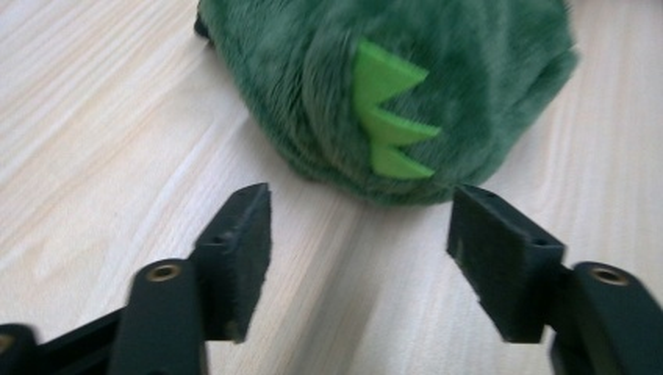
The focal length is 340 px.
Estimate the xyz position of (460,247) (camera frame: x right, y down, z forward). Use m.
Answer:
(0.037, 0.017, 0.096)

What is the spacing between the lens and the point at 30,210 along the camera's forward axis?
141 mm

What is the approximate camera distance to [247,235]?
7.5cm

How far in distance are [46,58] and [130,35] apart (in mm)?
42

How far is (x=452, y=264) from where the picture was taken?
148 millimetres

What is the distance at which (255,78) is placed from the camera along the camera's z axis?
0.433 ft

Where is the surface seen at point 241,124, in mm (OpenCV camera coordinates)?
(-45, -31, 168)

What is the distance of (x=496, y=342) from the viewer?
0.446 ft

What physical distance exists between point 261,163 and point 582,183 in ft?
0.531

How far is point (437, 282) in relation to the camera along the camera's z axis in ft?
0.473

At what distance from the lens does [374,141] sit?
11.2 centimetres

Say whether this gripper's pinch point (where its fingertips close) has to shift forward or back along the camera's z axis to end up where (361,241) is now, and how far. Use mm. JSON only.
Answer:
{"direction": "forward", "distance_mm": 35}

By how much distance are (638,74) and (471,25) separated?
0.188 meters

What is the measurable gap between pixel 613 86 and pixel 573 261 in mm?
123

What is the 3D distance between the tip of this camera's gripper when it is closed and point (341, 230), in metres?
0.039

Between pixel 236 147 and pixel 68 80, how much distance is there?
0.095 m

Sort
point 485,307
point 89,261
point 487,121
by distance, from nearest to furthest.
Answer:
1. point 485,307
2. point 487,121
3. point 89,261

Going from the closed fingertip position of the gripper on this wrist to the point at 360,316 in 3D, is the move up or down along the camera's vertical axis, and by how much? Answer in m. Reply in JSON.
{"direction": "down", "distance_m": 0.044}

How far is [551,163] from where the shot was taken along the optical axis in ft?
0.575

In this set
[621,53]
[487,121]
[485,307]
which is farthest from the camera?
[621,53]

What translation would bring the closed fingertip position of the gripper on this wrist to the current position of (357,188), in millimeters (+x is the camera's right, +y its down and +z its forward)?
(1, -7, 27)

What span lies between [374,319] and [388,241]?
33 millimetres

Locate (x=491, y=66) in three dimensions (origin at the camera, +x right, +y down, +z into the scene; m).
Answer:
(0.052, -0.039, 0.109)

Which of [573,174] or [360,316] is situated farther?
[573,174]

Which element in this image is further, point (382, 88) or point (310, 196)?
point (310, 196)

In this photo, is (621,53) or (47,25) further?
(621,53)

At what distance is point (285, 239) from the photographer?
5.74 inches
